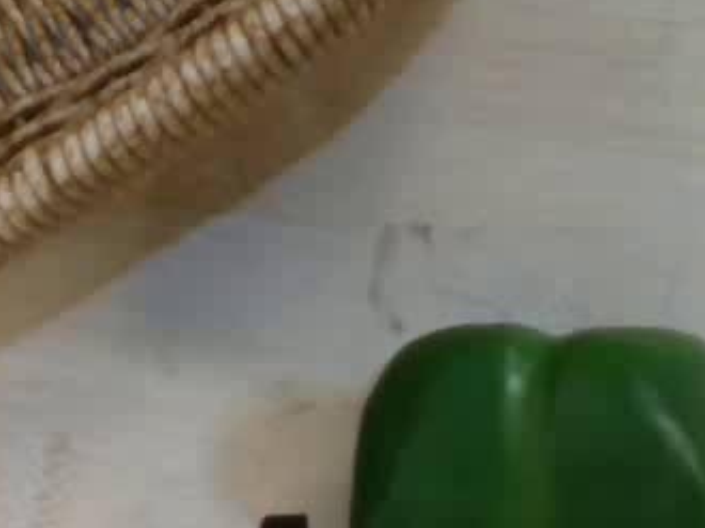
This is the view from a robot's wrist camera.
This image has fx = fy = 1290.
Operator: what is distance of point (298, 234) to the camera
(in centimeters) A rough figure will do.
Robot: Estimated at 26 cm.
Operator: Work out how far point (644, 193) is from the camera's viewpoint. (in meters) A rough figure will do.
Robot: The camera is 0.24 m from point (644, 193).
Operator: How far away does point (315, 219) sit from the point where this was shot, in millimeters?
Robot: 255 mm, roughly.
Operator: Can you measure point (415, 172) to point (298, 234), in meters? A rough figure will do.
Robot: It's about 0.03 m.
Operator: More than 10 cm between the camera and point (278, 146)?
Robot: Yes
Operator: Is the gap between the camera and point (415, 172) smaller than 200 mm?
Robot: No
